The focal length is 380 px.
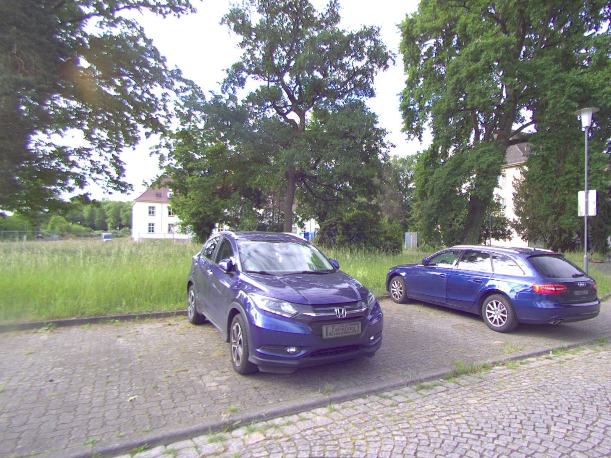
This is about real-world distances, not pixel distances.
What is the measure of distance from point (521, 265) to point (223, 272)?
16.1 ft

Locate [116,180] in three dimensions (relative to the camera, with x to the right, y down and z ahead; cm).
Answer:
(-1299, -322, 2692)

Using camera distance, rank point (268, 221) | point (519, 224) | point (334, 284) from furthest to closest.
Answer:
point (268, 221), point (519, 224), point (334, 284)

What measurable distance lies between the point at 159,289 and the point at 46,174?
20.2m

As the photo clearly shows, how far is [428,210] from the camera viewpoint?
2547 cm

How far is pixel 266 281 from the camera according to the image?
14.2 feet

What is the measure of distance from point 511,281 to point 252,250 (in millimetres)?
4781

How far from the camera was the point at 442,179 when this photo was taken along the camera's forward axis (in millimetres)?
22810

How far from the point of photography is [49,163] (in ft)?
78.8

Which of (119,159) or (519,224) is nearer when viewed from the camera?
(119,159)

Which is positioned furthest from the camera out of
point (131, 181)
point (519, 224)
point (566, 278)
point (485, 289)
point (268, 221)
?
point (268, 221)

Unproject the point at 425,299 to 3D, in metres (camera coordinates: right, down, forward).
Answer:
(2.87, 1.62, 8.78)

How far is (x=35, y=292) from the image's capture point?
693 centimetres

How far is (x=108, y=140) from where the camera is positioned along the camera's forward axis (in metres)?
25.8

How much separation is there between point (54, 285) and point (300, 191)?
24899mm

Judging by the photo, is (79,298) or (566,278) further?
(79,298)

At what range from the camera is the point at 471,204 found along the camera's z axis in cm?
2507

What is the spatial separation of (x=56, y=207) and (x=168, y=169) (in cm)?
2518

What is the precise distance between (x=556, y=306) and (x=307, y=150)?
16544 mm

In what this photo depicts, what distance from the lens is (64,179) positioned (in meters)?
23.8

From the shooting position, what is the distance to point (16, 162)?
19147mm

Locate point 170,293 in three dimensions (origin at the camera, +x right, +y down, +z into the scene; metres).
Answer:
(-2.76, 1.28, 7.94)

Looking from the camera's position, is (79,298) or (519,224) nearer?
(79,298)
